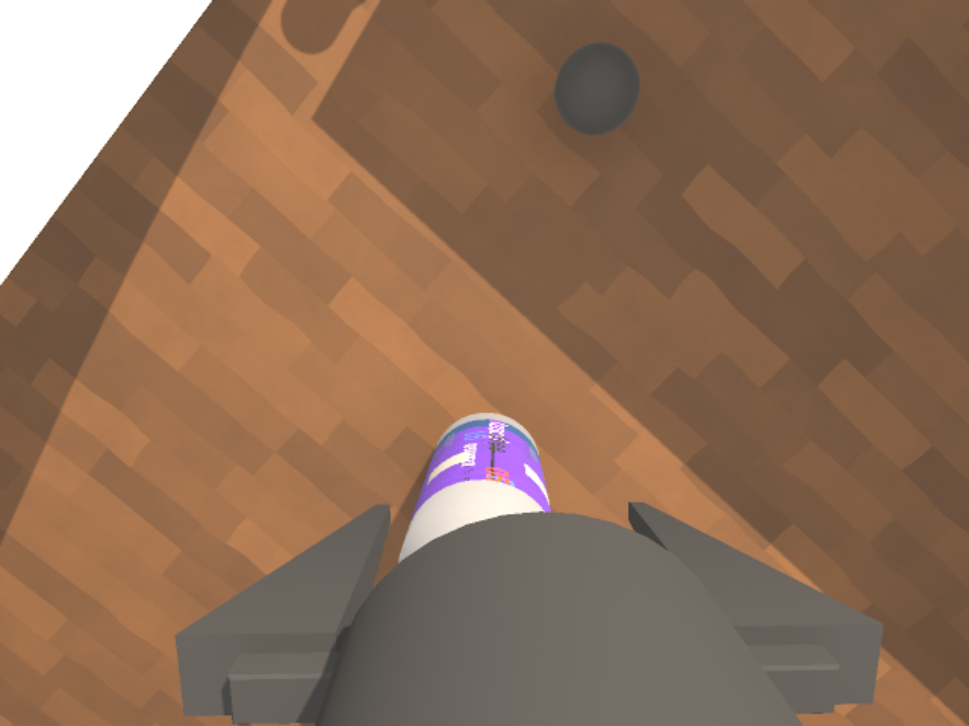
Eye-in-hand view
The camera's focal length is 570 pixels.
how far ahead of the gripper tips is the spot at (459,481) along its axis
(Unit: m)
0.076 m

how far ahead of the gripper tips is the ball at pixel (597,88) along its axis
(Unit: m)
0.140 m

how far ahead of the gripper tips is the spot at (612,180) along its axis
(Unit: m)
0.181 m

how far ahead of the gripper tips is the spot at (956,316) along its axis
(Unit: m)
0.172 m

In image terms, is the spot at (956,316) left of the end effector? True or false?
False

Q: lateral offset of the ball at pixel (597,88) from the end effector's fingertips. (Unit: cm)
Right 5.0 cm

